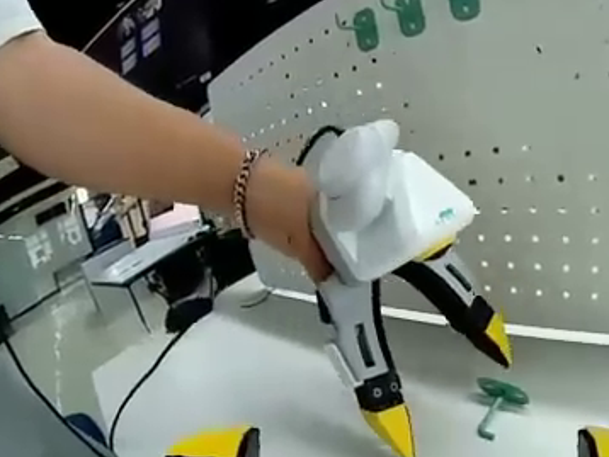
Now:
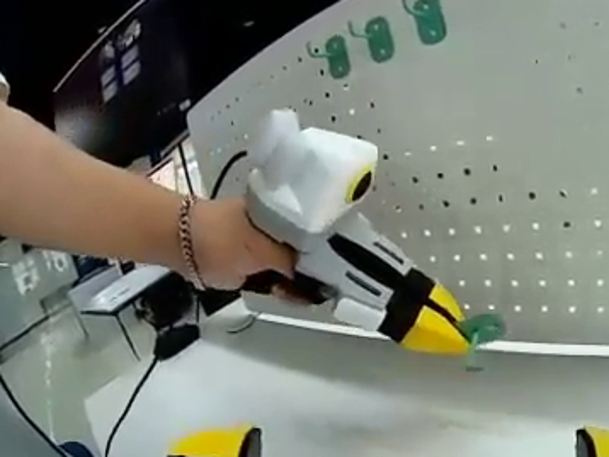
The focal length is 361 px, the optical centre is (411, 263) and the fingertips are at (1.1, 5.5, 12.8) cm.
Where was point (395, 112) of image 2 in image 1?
[423, 88]
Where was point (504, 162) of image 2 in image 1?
[536, 143]
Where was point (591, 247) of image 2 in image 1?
out of view
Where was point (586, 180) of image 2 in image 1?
out of view
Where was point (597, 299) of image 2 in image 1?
out of view
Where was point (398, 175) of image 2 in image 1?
[425, 152]
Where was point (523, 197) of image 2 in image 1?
[552, 180]
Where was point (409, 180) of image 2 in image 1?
[435, 157]
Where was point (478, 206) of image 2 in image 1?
[507, 186]
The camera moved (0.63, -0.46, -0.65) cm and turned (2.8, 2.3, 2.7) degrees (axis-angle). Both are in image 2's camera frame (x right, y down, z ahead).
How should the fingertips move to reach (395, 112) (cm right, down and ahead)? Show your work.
Same point in image 1: (423, 88)
Lens distortion: too large to triangulate
Depth by eye ≈ 30.4 cm
Right of the camera ≈ -1.5 cm
Down from the camera ≈ -13.6 cm
From the fingertips = (right, down, depth) − fingertips = (-1.5, -13.6, 30.4) − (1.1, 5.5, 12.8) = (-2.6, -19.1, 17.6) cm
Is that point where the fingertips would close? no
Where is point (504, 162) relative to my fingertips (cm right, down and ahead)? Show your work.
Same point in image 1: (536, 143)
Lens distortion: too large to triangulate
Depth by eye ≈ 27.5 cm
Right of the camera ≈ 7.4 cm
Down from the camera ≈ -8.2 cm
From the fingertips = (right, down, depth) − fingertips = (7.4, -8.2, 27.5) − (1.1, 5.5, 12.8) = (6.3, -13.7, 14.7) cm
Is that point where the fingertips would close? no
